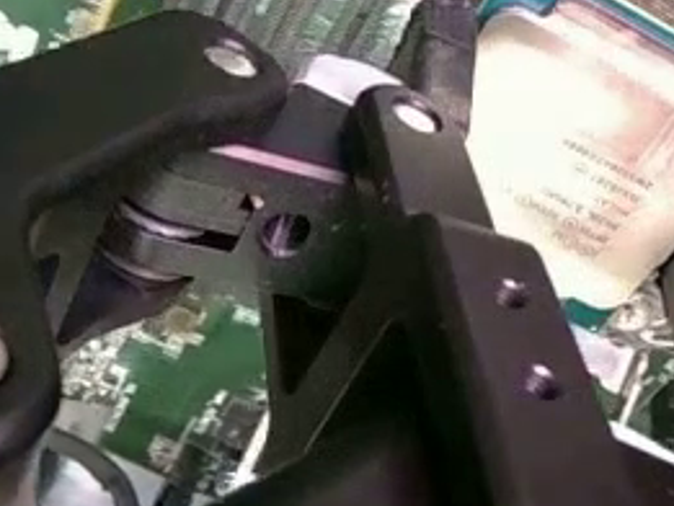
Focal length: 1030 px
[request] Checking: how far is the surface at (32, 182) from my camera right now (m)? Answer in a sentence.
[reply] The camera is separated from the surface at (32, 182) by 0.081 metres.
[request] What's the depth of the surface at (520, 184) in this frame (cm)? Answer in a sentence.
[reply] Along the camera's viewing axis, the surface at (520, 184) is 14.7 centimetres out.
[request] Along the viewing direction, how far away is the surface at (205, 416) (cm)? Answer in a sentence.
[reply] The distance between the lens and the surface at (205, 416) is 24.0 centimetres.
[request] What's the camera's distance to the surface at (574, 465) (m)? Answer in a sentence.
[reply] Looking through the camera, the surface at (574, 465) is about 0.070 metres away.
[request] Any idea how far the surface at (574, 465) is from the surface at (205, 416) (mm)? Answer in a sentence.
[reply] The surface at (574, 465) and the surface at (205, 416) are 176 millimetres apart.
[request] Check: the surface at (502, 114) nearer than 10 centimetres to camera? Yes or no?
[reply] No.
